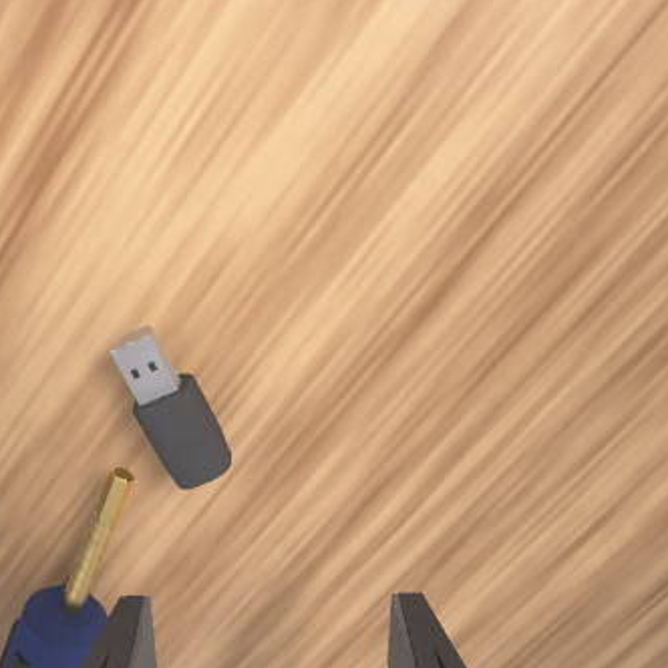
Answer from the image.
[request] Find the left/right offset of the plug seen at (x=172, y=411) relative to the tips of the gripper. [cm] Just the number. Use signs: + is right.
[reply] -1.8
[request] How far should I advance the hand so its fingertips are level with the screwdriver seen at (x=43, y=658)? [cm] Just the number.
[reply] 2.6
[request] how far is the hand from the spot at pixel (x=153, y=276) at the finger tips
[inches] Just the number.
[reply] 2.6
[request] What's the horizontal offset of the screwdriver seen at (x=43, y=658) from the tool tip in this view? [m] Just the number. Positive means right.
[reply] -0.046
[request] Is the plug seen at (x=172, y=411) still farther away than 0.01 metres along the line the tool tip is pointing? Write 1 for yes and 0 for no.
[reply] 1
